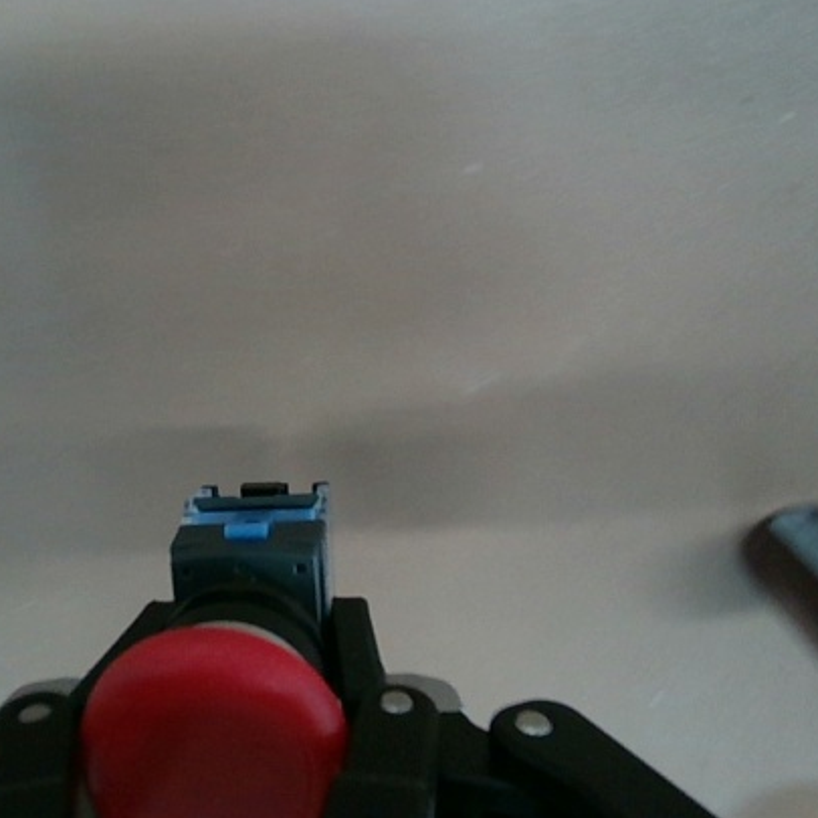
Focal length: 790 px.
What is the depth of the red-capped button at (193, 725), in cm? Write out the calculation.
Actual size ≈ 3.8 cm
Opposite edges: (81, 725), (346, 725)
Size in pixels = 346 - 81 = 265 px
Distance = focal length · actual size / size in pixels = 790 · 3.8 / 265 = 11.3 cm
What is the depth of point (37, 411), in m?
0.21
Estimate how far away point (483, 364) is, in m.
0.20
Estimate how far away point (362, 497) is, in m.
0.21
